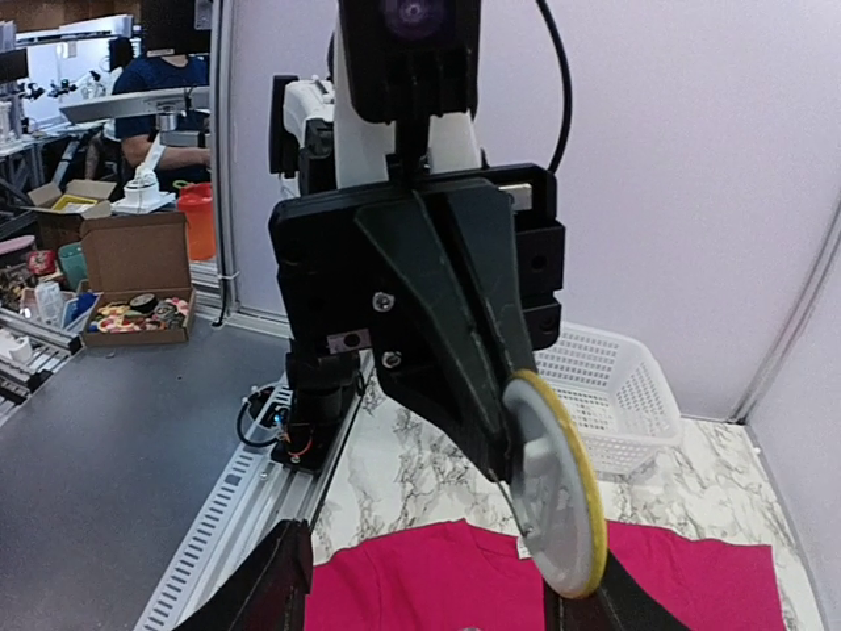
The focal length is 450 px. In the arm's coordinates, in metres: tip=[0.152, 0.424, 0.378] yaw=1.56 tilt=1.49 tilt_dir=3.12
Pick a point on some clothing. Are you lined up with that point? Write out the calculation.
Clothing: at (448, 577)
Spot straight below the gripper: below the picture
Error right in the picture ~ 0.093 m
Error up in the picture ~ 0.166 m
Picture right, in the arm's axes = (cos(yaw), sin(yaw)) = (cos(1.56), sin(1.56)) = (0.011, 1.000)
Picture up, in the arm's axes = (-sin(yaw), cos(yaw)) = (-1.000, 0.011)
Move = error right * picture right + error up * picture up = 0.093 * (0.011, 1.000) + 0.166 * (-1.000, 0.011) = (-0.165, 0.095) m
New position = tip + move = (0.152, 0.424) + (-0.165, 0.095) = (-0.013, 0.519) m
Distance to move = sqrt((-0.165)**2 + 0.095**2) = 0.190 m
Lined up (within 0.02 m)? 0.190 >= 0.02, so no
